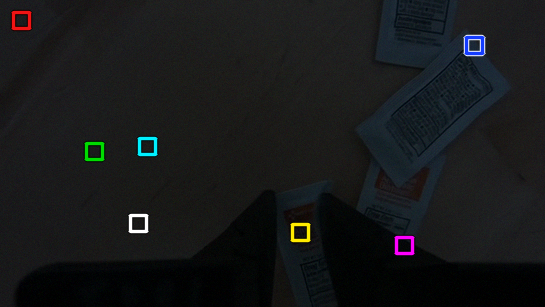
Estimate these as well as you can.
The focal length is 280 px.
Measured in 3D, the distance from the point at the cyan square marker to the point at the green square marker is 19 mm.
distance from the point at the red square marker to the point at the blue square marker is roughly 166 mm
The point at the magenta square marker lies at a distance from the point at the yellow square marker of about 52 mm.
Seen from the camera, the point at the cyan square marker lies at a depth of 103 mm.
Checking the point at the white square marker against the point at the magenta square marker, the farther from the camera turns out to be the point at the white square marker.
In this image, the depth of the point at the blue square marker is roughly 109 mm.
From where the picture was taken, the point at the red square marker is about 93 mm away.
